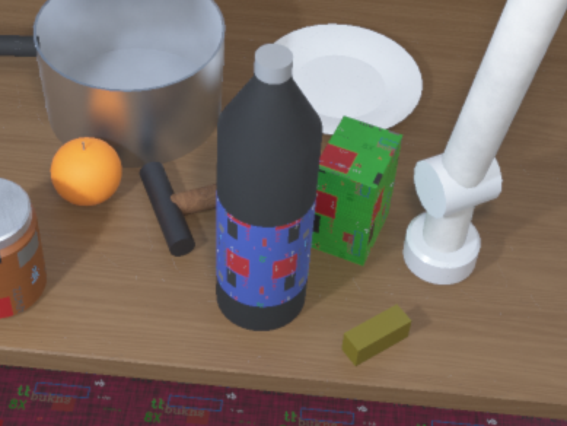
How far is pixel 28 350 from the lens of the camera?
1.033 m

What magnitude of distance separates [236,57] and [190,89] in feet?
0.635

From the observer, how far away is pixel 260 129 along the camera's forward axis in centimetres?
86.9

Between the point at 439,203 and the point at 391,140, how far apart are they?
0.289ft

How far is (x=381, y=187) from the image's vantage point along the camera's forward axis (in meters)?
1.050

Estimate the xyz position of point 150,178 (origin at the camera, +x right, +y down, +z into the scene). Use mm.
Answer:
(-137, -36, 1143)

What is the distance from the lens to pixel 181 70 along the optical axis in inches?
50.54

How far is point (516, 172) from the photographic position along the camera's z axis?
1.208 m

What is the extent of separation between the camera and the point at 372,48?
1316 millimetres

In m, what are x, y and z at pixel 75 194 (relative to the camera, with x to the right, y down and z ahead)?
(-0.208, -0.019, 1.110)

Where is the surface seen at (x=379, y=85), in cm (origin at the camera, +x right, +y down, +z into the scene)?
(11.4, -15.1, 128.5)

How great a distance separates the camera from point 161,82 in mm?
1269

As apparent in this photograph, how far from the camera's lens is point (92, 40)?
1274 millimetres

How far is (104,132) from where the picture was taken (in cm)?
114.5
